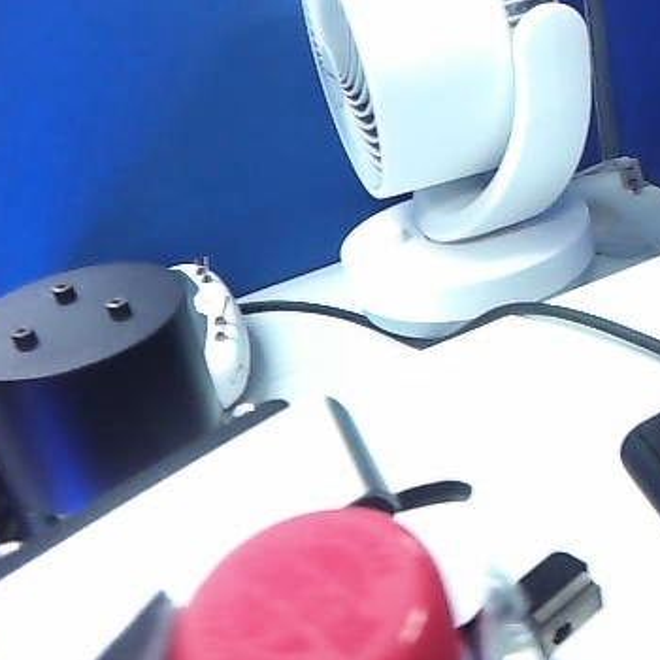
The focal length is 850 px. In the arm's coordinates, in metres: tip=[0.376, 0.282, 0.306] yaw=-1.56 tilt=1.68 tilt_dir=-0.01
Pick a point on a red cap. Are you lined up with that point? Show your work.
Red cap: at (321, 621)
Where the gripper would land if lowered vertically: (330, 598)
Offset right in the image ≈ 0.001 m
Offset up in the image ≈ -0.006 m
Image right, in the arm's axes = (cos(yaw), sin(yaw)) = (cos(-1.56), sin(-1.56)) = (0.011, -1.000)
Image up, in the arm's axes = (-sin(yaw), cos(yaw)) = (1.000, 0.011)
Move = offset right * image right + offset up * image up = 0.001 * (0.011, -1.000) + (-0.006) * (1.000, 0.011) = (-0.006, -0.001) m
New position = tip + move = (0.376, 0.282) + (-0.006, -0.001) = (0.370, 0.281) m
Distance to move = sqrt((-0.006)^2 + (-0.001)^2) = 0.006 m
Lined up (within 0.02 m)? 0.006 < 0.02, so yes
